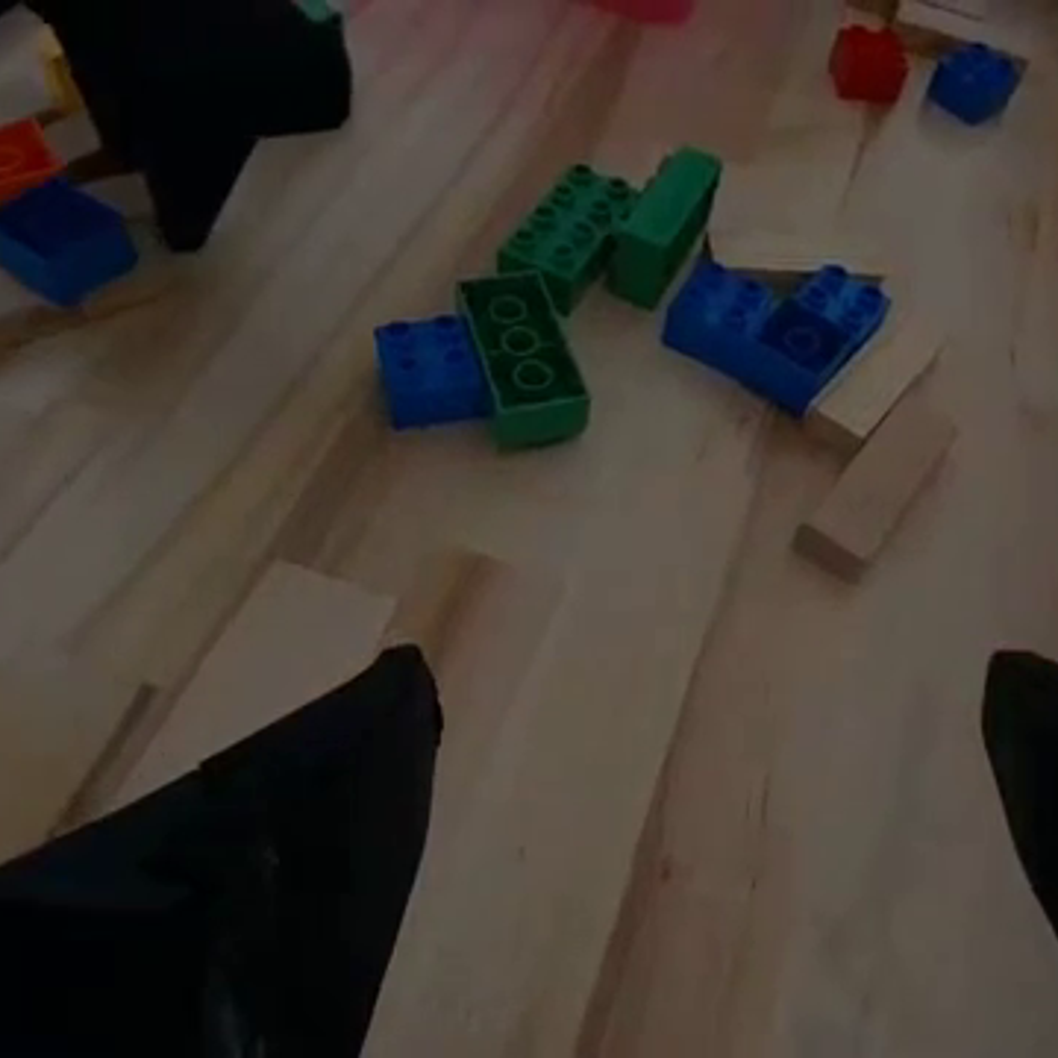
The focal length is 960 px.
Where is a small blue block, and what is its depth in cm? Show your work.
Location: (433, 380)
Endpoints: (425, 321), (440, 423)
Span in pixels = √((440 − 425)² + (423 − 321)²) = 103 px
True span ≈ 3.7 cm
Depth = focal length × true span / span in pixels = 960 × 3.7 / 103 = 34.5 cm
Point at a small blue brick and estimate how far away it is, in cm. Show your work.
Location: (974, 74)
Endpoints: (941, 62), (1007, 101)
Span in pixels = √((1007 − 941)² + (101 − 62)²) = 77 px
True span ≈ 3.9 cm
Depth = focal length × true span / span in pixels = 960 × 3.9 / 77 = 48.6 cm
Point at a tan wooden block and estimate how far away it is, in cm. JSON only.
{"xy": [844, 533], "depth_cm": 31.6}
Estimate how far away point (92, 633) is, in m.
0.275
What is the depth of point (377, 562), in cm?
30.1
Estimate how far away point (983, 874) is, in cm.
27.4
